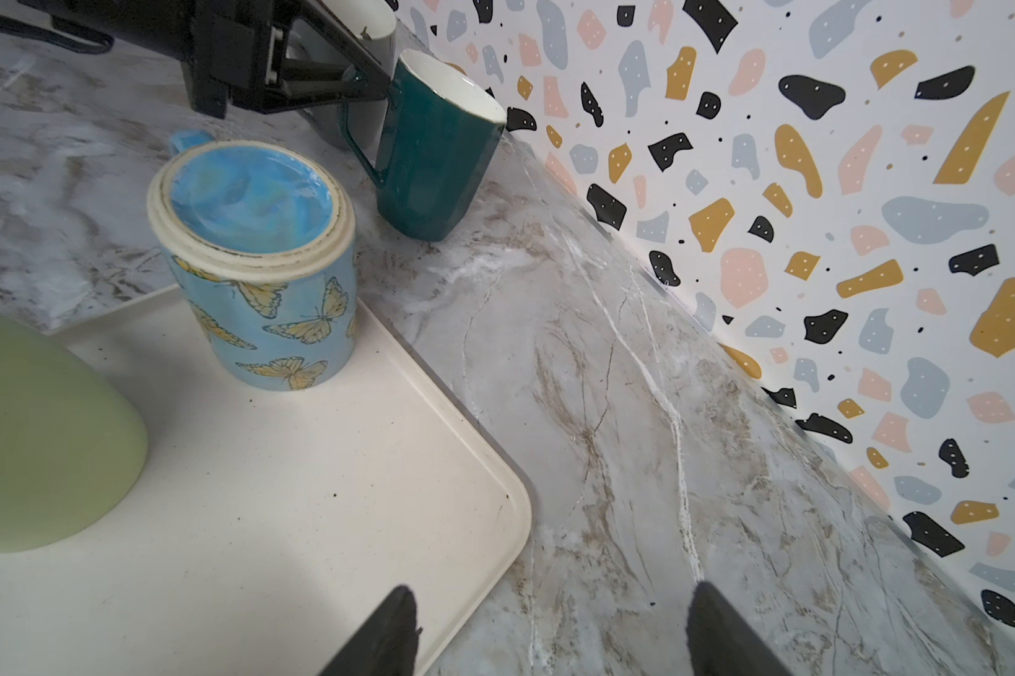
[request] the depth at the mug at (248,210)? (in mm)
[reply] 197 millimeters
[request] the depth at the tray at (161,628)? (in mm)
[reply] 203 millimeters
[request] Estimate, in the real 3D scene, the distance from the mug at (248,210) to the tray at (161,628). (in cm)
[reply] 19.4 centimeters
